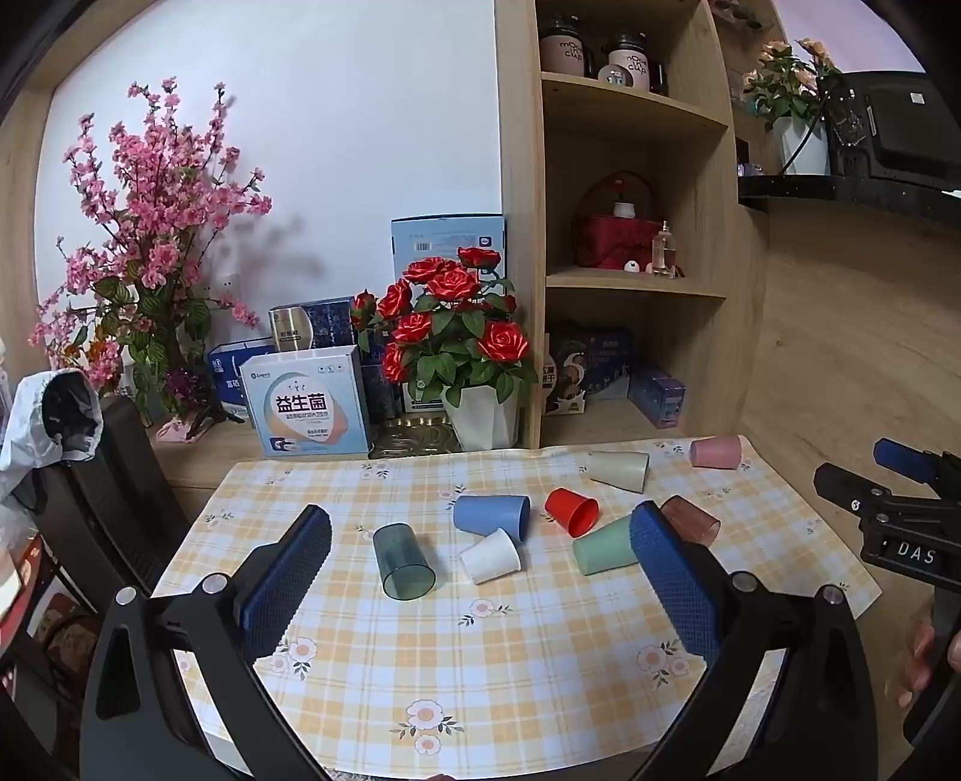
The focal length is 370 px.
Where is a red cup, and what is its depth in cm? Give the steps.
Pixel: (570, 510)
Opposite edges: (558, 524), (585, 496)
Size in the image = √((585 − 558)² + (524 − 496)²) = 39 px
Actual size ≈ 5.9 cm
Distance = focal length × actual size ÷ size in the image = 370 × 5.9 ÷ 39 = 56.0 cm
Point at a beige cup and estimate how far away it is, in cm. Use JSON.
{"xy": [620, 470], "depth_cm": 61.6}
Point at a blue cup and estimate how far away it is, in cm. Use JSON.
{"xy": [492, 515], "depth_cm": 51.7}
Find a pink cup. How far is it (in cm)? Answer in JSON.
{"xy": [716, 450], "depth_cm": 65.4}
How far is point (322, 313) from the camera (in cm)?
79.2
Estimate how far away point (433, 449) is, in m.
0.838
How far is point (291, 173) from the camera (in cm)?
78.3
